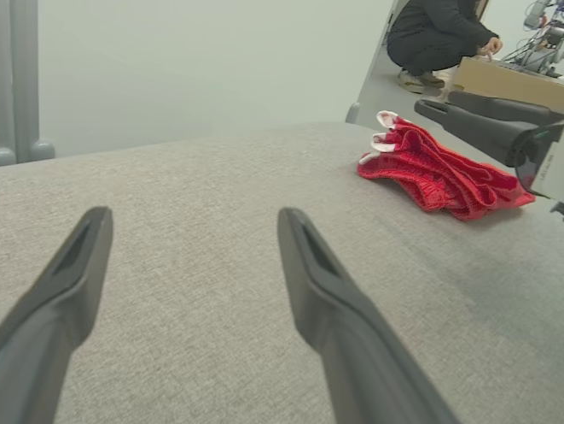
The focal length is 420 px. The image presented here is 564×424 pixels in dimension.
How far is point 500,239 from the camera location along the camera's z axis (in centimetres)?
43.7

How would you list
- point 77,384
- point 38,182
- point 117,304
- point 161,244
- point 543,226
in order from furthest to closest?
point 543,226, point 38,182, point 161,244, point 117,304, point 77,384

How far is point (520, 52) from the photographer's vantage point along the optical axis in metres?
3.328

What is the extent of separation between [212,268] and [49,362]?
204 millimetres

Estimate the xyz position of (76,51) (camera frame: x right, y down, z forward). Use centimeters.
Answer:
(-32.0, -25.6, 60.0)

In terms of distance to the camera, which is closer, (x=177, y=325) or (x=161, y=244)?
(x=177, y=325)

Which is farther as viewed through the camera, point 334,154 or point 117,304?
point 334,154

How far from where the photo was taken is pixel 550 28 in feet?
10.670

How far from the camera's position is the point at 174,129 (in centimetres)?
83.9

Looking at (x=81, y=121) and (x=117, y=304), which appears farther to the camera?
(x=81, y=121)

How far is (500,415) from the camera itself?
0.823ft

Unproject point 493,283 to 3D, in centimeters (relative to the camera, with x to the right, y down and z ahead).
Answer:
(15.8, 5.4, 36.4)

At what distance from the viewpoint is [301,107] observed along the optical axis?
1.134 m

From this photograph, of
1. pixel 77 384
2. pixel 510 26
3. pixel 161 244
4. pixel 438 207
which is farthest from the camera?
pixel 510 26

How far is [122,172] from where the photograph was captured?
35.5 cm

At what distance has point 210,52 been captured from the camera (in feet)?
2.657

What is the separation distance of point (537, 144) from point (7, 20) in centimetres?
61.2

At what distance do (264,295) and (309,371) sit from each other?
53 millimetres

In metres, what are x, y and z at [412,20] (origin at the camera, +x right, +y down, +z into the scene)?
(0.819, -1.229, 2.870)

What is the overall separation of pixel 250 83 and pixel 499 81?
2.186 metres

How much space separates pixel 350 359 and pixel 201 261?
0.207m

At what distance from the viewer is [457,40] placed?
2.774m

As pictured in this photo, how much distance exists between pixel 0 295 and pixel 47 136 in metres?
0.530
